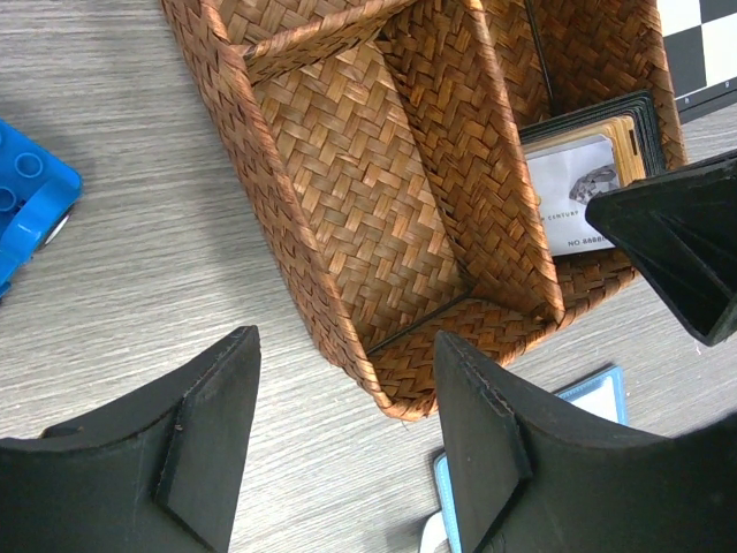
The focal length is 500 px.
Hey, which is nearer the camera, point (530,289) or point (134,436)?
point (134,436)
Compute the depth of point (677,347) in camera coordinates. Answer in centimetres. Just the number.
38.7
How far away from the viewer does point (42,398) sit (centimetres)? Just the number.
21.7
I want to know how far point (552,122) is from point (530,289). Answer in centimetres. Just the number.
9.1
